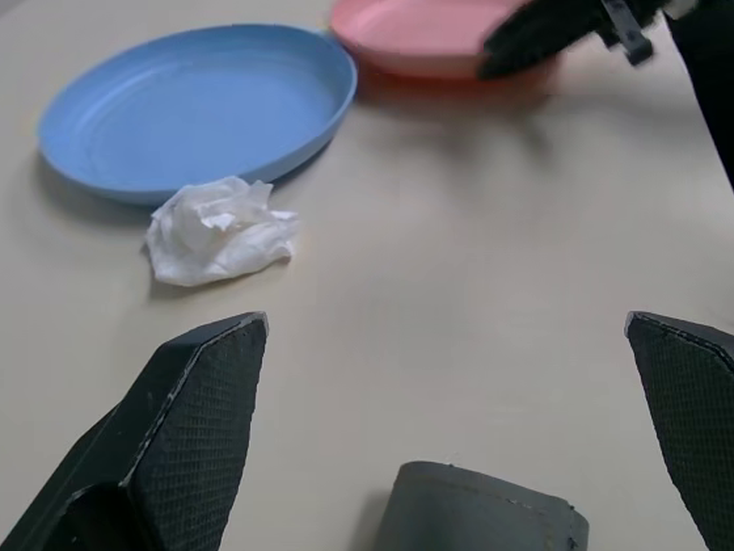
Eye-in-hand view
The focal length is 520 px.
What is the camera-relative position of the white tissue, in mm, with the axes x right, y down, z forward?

(-86, -25, 240)

